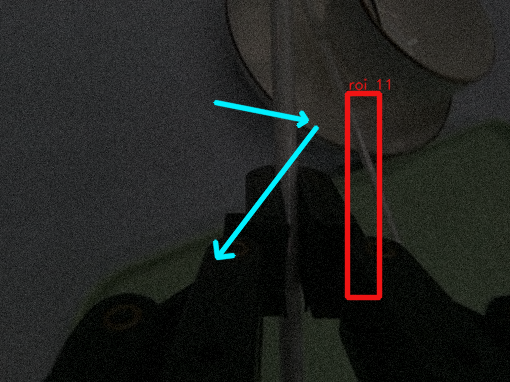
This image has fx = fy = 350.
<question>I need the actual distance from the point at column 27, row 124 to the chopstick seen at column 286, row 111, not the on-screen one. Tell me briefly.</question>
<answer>Best guess: 14.4 centimetres.</answer>
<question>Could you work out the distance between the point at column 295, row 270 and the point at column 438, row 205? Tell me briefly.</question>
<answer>Close to 20.7 centimetres.</answer>
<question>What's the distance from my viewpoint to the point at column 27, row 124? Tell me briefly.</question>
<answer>17.9 centimetres.</answer>
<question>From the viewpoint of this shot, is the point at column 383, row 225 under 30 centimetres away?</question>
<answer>yes</answer>
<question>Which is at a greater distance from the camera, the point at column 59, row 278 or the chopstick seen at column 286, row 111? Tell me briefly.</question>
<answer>The point at column 59, row 278, I'd say.</answer>
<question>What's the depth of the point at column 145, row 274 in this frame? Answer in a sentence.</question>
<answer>The point at column 145, row 274 sits about 17.0 centimetres away.</answer>
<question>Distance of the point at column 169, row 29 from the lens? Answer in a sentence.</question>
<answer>That's 23.0 centimetres.</answer>
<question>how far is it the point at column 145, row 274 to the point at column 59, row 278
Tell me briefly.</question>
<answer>Roughly 3.9 centimetres.</answer>
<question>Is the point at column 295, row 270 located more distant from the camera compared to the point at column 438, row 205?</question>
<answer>no</answer>
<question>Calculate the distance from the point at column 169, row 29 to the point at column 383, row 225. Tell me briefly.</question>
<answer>Around 19.4 centimetres, point to point.</answer>
